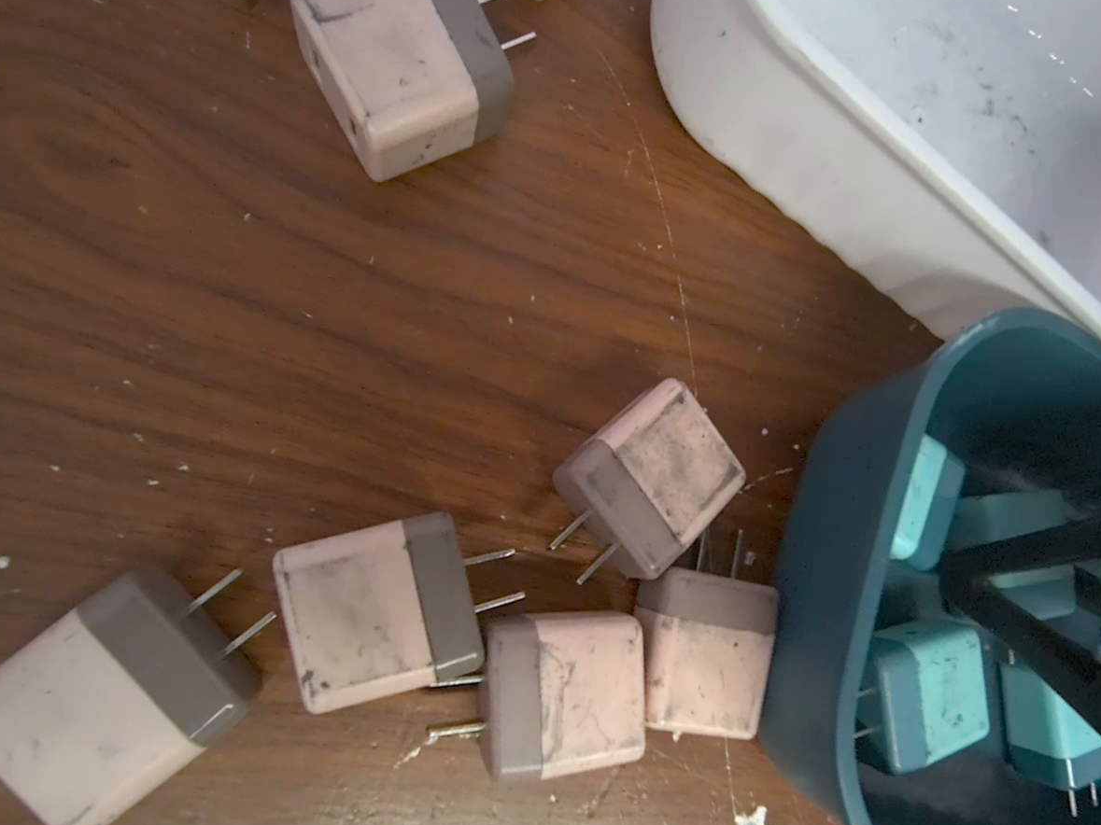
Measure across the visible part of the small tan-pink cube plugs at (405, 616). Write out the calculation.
Actual size ≈ 4.0 cm
Edge pixels: (382, 524), (423, 687)
Size in the image = sqrt((423 - 382)^2 + (687 - 524)^2) = 168 px
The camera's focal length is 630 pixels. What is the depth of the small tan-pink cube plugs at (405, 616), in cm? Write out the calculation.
Distance = focal length * actual size / size in the image = 630 * 4.0 / 168 = 15.0 cm
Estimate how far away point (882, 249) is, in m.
0.214
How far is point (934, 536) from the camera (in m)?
0.225
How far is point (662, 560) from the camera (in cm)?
18.5
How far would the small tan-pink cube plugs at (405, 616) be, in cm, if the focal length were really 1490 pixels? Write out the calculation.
Distance = focal length * actual size / size in the image = 1490 * 4.0 / 168 = 35.5 cm
